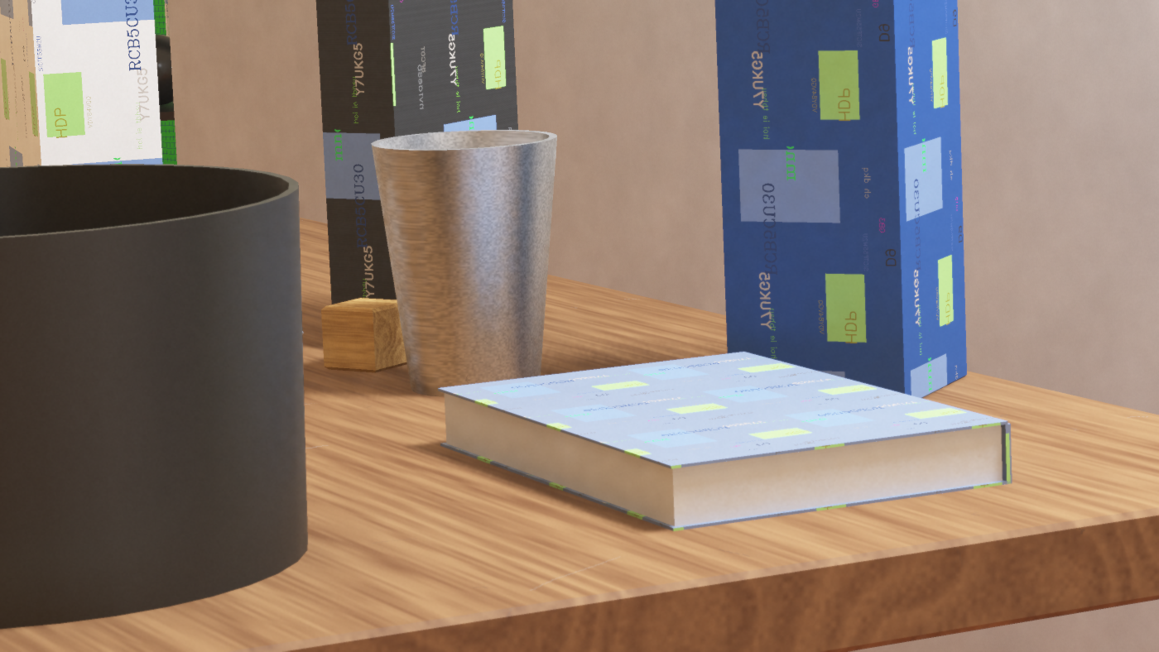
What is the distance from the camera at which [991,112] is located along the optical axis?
1.944 m

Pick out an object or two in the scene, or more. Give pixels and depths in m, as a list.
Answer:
- cup [468, 251]: 1.440 m
- book [724, 438]: 1.228 m

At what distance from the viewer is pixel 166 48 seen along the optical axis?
3490mm

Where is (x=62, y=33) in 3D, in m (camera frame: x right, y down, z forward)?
(-0.260, -0.147, 1.885)

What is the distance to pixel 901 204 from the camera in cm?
138.3

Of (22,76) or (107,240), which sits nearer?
(107,240)

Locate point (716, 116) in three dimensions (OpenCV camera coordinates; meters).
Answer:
(0.081, -0.124, 2.205)

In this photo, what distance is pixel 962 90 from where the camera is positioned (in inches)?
77.41

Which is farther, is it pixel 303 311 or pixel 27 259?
pixel 303 311

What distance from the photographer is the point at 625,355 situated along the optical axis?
154.0 cm

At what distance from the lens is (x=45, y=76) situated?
6.185ft

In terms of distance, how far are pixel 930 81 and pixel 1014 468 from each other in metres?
0.199

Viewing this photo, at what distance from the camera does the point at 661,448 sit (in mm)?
1215

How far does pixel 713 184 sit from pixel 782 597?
1.098 meters

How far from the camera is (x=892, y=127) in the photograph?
1.377 m

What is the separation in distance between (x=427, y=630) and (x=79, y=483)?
11.1cm

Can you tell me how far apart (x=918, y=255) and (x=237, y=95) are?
1.532m

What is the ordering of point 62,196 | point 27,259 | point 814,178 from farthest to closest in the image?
point 814,178, point 62,196, point 27,259
